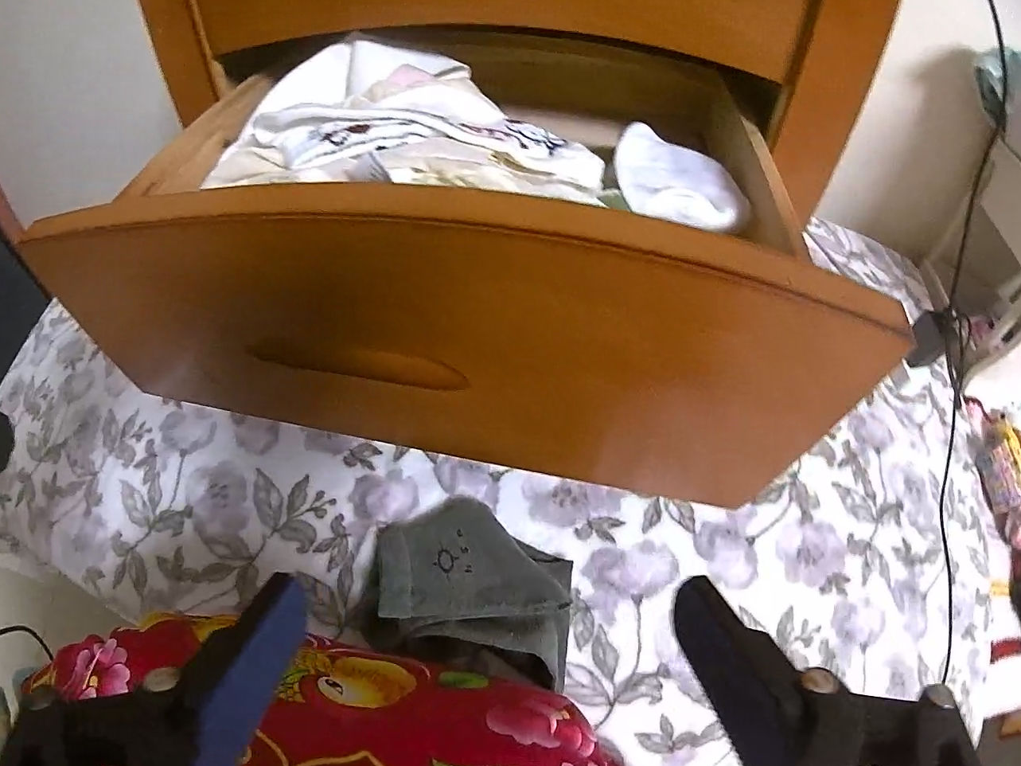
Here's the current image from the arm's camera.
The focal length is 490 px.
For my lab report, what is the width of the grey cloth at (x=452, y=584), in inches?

5.2 inches

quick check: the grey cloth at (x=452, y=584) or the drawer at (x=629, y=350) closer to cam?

The drawer

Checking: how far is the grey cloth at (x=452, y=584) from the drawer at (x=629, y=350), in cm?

20.8 centimetres

